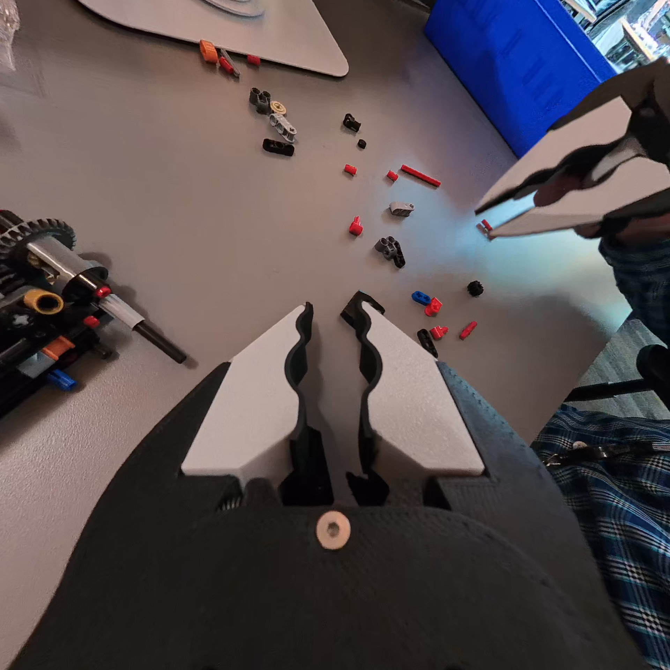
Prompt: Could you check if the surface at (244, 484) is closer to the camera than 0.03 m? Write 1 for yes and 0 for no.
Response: 0

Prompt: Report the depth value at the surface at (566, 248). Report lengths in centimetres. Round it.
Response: 38

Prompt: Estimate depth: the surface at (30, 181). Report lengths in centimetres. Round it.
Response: 13

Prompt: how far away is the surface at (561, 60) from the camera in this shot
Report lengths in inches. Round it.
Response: 13

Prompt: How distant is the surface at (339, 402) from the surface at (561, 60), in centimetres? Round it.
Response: 49

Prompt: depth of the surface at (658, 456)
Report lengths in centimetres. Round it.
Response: 21

